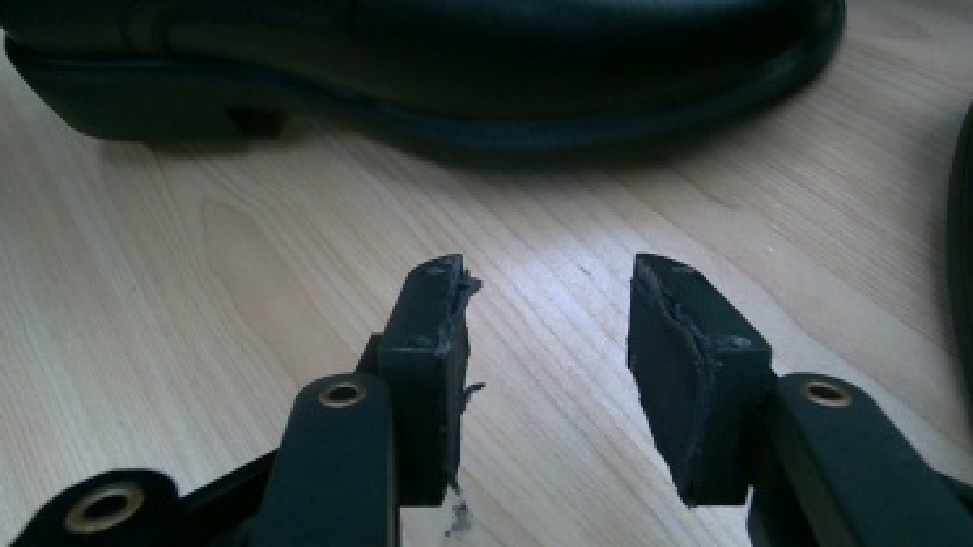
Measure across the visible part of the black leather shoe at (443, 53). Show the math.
Real span ≈ 26.9 cm
Opposite edges: (9, 53), (830, 53)
Span in the image = 830 − 9 = 821 px
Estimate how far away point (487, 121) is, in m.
0.175
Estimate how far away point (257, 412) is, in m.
0.179
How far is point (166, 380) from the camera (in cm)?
19.0
